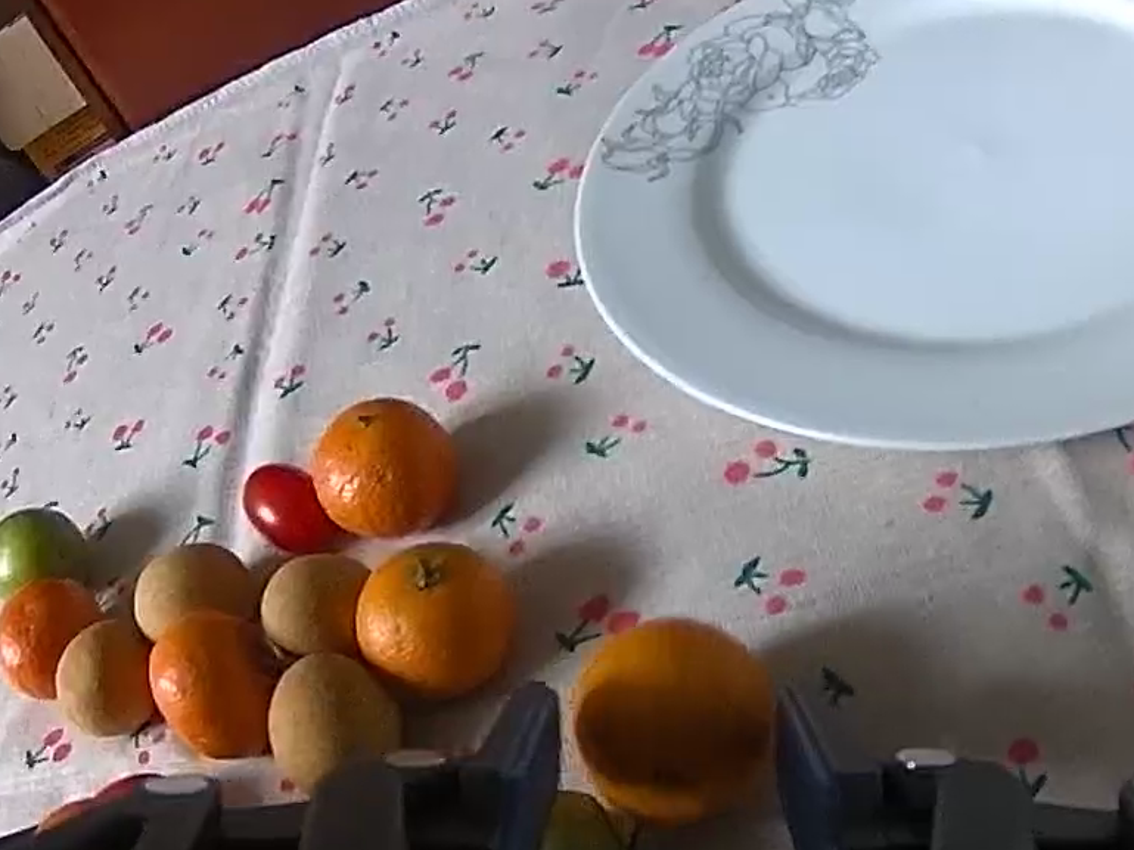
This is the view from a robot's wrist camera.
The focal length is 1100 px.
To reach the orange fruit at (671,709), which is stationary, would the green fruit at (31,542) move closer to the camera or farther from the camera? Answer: closer
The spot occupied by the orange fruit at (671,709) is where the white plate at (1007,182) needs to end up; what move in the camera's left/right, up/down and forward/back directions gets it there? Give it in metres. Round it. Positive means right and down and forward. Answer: -0.08, +0.10, -0.11
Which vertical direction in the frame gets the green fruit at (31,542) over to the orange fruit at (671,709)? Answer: down
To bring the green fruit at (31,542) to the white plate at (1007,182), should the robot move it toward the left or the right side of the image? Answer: right
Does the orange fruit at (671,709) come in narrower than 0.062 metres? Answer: Yep.
